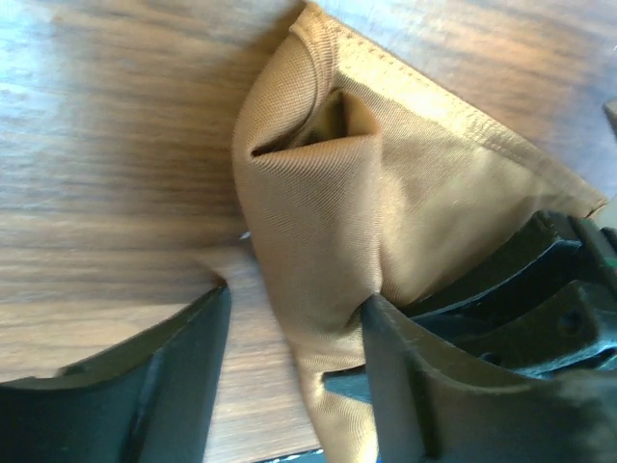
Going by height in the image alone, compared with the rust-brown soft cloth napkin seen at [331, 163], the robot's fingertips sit lower.
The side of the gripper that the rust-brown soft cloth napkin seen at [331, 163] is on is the right.
